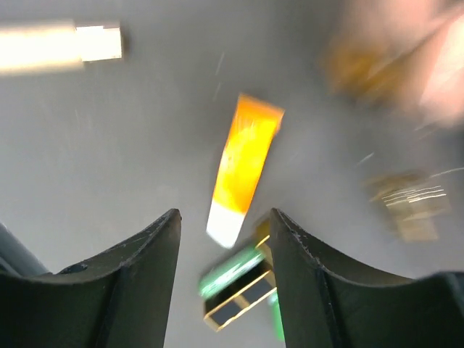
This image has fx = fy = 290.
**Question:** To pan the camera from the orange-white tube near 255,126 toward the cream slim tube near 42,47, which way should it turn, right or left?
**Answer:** Left

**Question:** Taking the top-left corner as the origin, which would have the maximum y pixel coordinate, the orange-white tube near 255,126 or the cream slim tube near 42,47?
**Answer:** The orange-white tube

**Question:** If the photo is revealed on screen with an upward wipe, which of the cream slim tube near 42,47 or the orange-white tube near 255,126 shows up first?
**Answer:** The orange-white tube

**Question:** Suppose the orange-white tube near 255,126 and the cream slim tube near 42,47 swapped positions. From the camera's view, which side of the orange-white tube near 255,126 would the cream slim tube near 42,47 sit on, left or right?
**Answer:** Right

